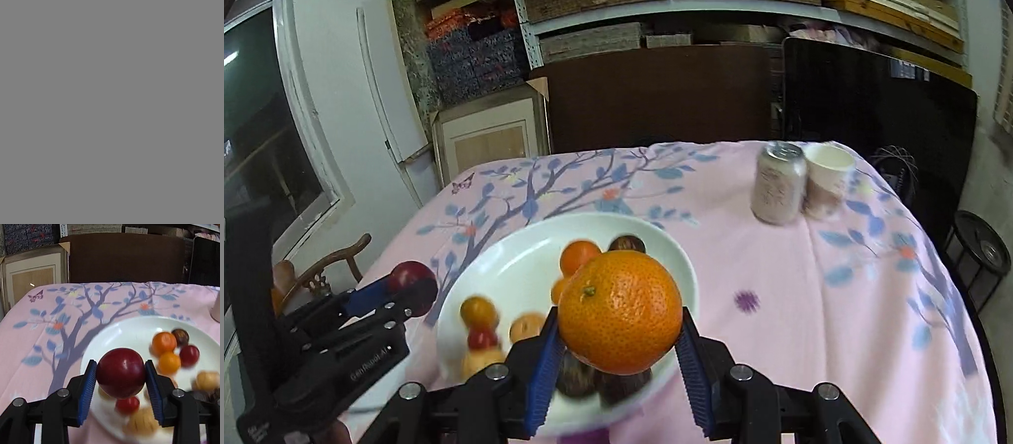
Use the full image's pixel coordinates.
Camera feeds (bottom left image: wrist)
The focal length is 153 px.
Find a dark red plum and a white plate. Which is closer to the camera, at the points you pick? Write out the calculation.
Dark red plum: pixel (121, 373), depth: about 10.1 cm
White plate: pixel (127, 332), depth: about 29.9 cm
Comparison: 10.1 < 29.9
Closer: dark red plum
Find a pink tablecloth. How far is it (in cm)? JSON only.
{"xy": [18, 352], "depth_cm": 26.2}
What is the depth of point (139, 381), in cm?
10.3
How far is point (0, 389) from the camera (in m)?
0.188
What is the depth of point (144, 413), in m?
0.150
